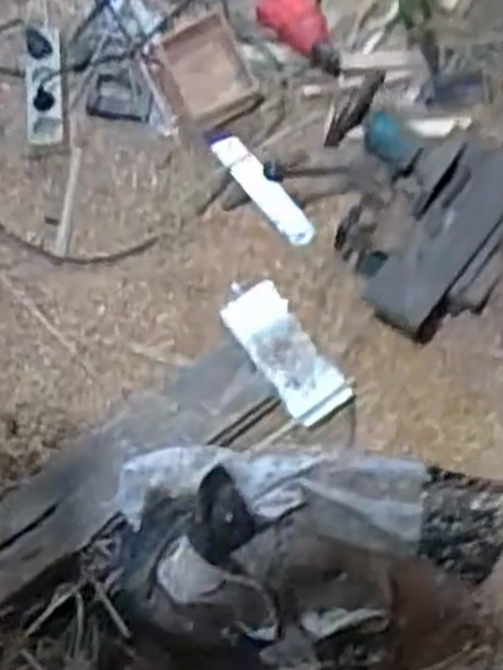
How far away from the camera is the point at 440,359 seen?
1.298m

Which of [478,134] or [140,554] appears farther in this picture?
[478,134]

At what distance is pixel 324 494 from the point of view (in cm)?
117.6

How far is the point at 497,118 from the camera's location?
1456 mm

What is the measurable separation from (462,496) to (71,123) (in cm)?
84.0

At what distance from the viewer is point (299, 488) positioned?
1168 mm

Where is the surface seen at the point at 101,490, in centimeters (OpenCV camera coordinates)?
(-19.7, 20.7, 124.6)

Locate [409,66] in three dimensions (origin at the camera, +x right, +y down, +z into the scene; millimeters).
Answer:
(249, -416, 1547)

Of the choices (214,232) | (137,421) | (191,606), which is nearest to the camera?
(191,606)

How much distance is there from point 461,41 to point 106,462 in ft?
2.898

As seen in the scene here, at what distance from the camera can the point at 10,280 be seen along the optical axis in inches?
57.03

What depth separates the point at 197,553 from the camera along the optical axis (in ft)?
3.828

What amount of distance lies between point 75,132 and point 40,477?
56.7 centimetres

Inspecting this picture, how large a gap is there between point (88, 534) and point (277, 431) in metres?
0.286

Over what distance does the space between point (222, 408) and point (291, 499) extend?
179 millimetres

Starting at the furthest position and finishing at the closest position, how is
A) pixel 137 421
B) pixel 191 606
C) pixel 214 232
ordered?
pixel 214 232
pixel 137 421
pixel 191 606

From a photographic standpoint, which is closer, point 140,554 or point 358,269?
point 140,554

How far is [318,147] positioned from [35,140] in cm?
43.4

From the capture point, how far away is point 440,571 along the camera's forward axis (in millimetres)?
1195

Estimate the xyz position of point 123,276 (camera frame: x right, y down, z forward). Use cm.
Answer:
(-19.1, -8.5, 144.8)

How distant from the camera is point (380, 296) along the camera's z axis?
1.222 meters

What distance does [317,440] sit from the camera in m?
1.282

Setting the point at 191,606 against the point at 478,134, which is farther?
the point at 478,134
